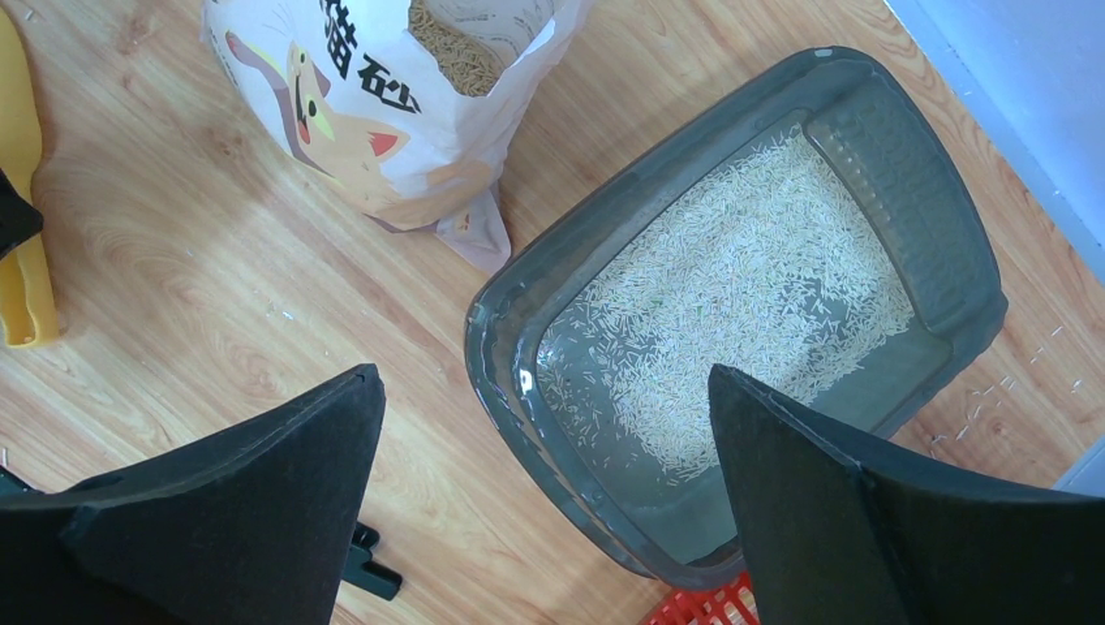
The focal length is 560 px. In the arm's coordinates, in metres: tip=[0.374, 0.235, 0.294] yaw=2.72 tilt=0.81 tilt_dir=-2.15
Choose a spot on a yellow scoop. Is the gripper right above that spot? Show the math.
Yellow scoop: at (29, 315)
Spot straight below the gripper: (489, 312)
Error right in the picture ≈ -0.300 m
Error up in the picture ≈ -0.001 m
Picture right, in the arm's axes = (cos(yaw), sin(yaw)) = (cos(2.72), sin(2.72)) = (-0.912, 0.409)
Picture up, in the arm's axes = (-sin(yaw), cos(yaw)) = (-0.409, -0.912)
Move = error right × picture right + error up × picture up = -0.300 × (-0.912, 0.409) + (-0.001) × (-0.409, -0.912) = (0.274, -0.122) m
Goal = tip + move = (0.374, 0.235) + (0.274, -0.122) = (0.648, 0.113) m
Distance to move = √(0.274² + (-0.122)²) = 0.300 m
Lined up (within 0.02 m)? 0.300 ≥ 0.02, so no
